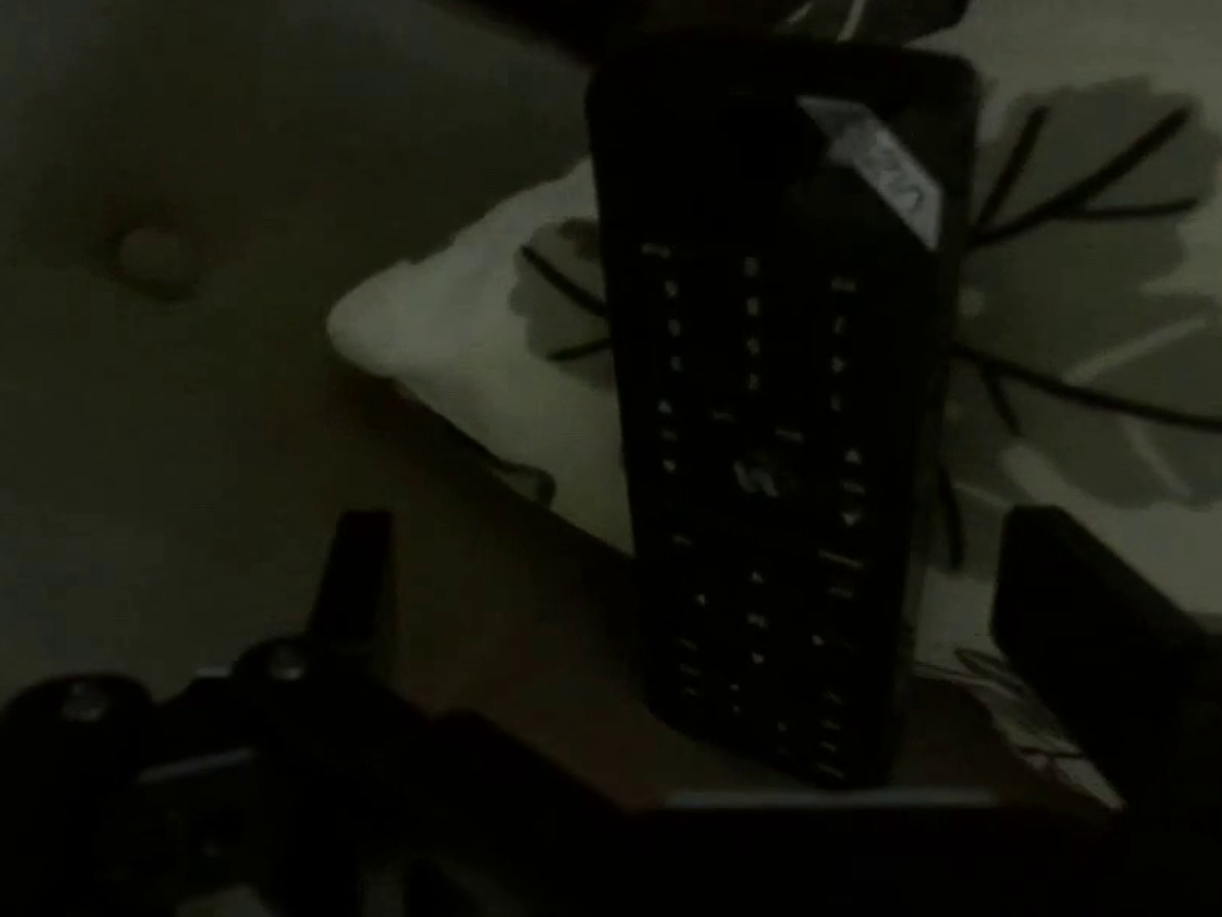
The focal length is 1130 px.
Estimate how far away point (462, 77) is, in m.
0.35
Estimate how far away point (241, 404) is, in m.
0.27
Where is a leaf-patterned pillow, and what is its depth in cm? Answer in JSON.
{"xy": [1161, 309], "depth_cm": 18.0}
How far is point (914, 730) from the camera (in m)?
0.30
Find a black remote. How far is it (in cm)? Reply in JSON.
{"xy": [785, 417], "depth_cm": 19.1}
